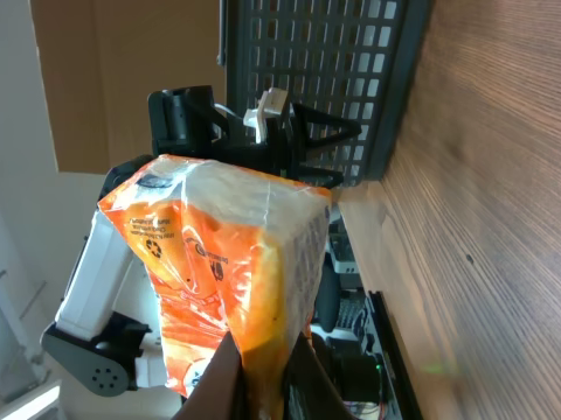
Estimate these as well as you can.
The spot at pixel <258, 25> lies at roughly 20 inches from the camera.
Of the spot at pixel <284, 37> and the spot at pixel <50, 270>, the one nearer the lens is the spot at pixel <284, 37>.
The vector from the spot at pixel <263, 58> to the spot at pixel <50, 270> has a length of 106 inches.
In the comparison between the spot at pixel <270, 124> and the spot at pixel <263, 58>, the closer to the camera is the spot at pixel <270, 124>.
